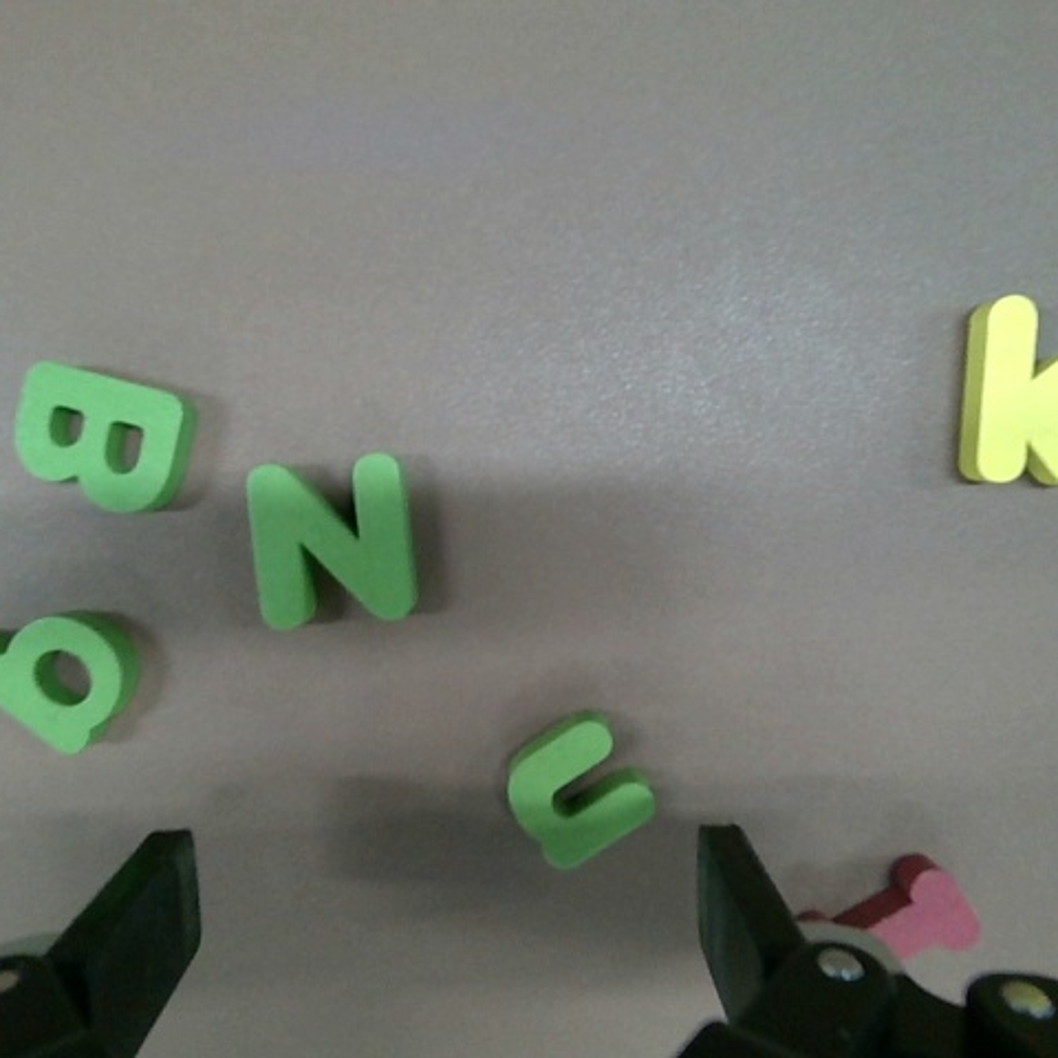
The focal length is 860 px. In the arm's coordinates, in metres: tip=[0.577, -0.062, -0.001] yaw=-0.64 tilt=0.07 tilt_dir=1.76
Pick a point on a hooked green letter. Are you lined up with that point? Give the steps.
Hooked green letter: at (538, 796)
Going straight down, the gripper lands at: (453, 826)
Gap right in the image ≈ 0.017 m
Gap up in the image ≈ 0.009 m
Image right, in the arm's axes = (cos(yaw), sin(yaw)) = (cos(-0.64), sin(-0.64)) = (0.802, -0.597)
Image up, in the arm's axes = (-sin(yaw), cos(yaw)) = (0.597, 0.802)
Move = gap right × image right + gap up × image up = 0.017 × (0.802, -0.597) + 0.009 × (0.597, 0.802) = (0.019, -0.003) m
New position = tip + move = (0.577, -0.062) + (0.019, -0.003) = (0.596, -0.065) m
Length of the move = √(0.019² + (-0.003)²) = 0.019 m
Lined up (within 0.02 m)? 0.019 < 0.02, so yes
